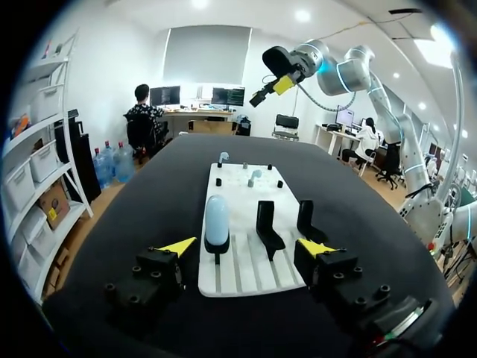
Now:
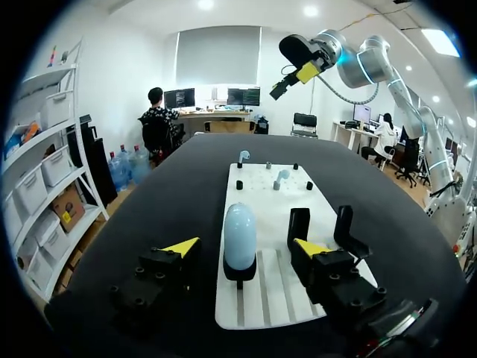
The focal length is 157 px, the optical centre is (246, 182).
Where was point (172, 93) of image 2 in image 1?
[158, 90]
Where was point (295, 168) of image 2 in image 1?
[269, 169]
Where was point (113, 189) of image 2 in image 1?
[97, 186]
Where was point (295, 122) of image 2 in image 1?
[277, 123]
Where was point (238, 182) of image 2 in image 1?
[218, 179]
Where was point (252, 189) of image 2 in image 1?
[229, 186]
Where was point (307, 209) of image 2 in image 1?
[272, 202]
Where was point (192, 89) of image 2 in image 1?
[178, 87]
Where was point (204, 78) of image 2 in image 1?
[191, 76]
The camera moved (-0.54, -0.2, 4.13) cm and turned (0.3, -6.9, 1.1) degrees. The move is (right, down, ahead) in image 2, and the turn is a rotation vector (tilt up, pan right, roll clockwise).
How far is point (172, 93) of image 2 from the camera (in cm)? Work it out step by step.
Same point in image 1: (158, 90)
Lens distortion: too large to triangulate
Depth ≈ 215.2 cm
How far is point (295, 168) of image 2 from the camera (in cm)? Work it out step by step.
Same point in image 1: (269, 169)
Lens distortion: small
With the camera's turn undone = (269, 169) rotated by (-0.3, 6.9, -1.1) degrees = (288, 169)
Disparity in x = 288 - 295 = -7 px, too small to triangulate
Depth ≈ 32.5 cm
